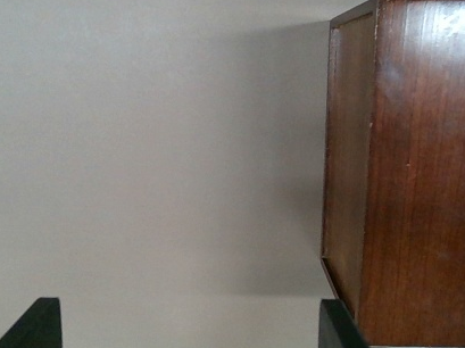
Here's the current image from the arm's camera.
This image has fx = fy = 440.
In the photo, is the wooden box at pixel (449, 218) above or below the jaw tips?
above
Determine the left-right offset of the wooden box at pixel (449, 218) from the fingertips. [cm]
23.1 centimeters to the right
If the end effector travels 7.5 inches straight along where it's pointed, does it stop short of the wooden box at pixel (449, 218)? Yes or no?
yes
